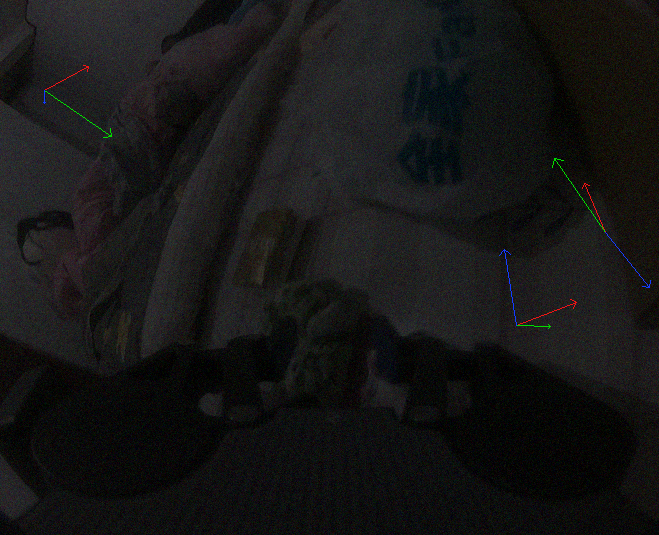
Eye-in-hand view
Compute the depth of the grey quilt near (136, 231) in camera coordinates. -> 587 mm
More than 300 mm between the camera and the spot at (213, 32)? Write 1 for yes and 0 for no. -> 1
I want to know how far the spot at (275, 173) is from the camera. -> 356 mm
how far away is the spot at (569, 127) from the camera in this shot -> 141 mm
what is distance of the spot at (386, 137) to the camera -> 123 mm
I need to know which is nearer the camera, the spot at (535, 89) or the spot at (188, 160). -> The spot at (535, 89)
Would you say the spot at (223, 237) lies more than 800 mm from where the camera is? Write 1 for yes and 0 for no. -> 0
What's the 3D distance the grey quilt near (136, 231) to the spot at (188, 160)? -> 201 mm
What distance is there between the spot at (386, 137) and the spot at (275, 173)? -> 255 mm
